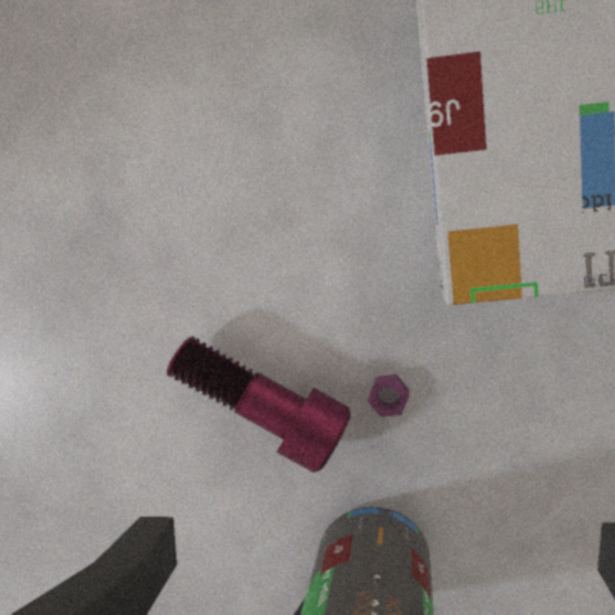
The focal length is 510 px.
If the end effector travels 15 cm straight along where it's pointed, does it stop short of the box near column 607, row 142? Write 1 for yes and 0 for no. 0
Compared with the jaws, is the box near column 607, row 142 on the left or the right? Hmm, right.
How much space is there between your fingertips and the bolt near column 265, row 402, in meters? My estimate: 0.097 m.
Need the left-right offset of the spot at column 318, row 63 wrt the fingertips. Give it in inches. Best guess: 1.1 in to the left.
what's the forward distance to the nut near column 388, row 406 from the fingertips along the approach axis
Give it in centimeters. Approximately 10.2 cm.
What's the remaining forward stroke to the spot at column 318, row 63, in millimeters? About 106 mm along the axis.
